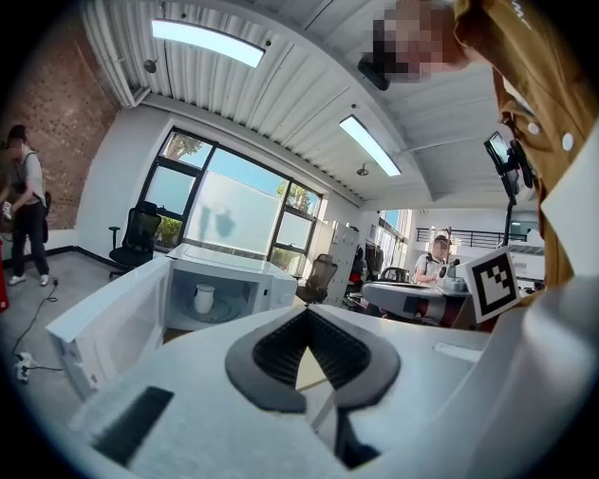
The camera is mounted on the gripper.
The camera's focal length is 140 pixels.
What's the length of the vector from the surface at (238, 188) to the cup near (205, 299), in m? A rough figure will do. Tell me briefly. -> My estimate is 2.6 meters.
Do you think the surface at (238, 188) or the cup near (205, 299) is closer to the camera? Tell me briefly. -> It's the cup near (205, 299).
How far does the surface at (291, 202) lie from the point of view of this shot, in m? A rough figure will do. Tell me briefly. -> About 3.2 meters.
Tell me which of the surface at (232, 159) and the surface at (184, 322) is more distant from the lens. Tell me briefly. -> The surface at (232, 159) is further away.
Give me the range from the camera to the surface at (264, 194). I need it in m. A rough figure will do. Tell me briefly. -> The depth is 2.8 meters.
